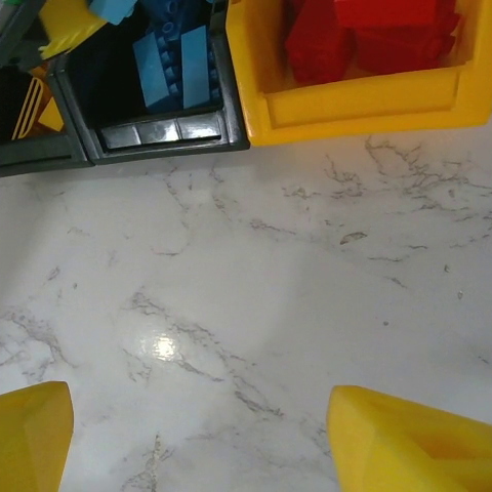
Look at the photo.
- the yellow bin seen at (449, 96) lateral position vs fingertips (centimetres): right 11.8
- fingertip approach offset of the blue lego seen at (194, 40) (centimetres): 24.2
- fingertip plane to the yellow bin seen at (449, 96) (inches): 5.3
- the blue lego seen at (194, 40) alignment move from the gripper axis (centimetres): left 0.6; up 8.7
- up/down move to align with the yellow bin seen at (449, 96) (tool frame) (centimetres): up 5.8
